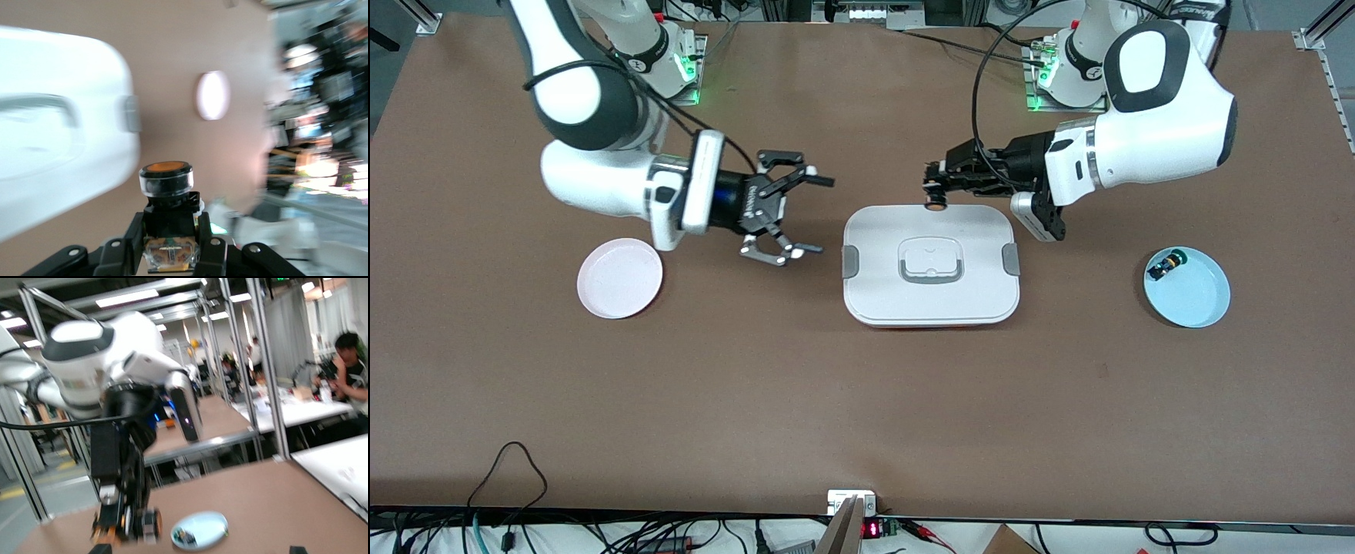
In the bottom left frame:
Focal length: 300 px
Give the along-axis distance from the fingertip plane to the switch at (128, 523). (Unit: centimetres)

20.5

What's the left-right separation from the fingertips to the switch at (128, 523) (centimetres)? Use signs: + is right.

-10.5

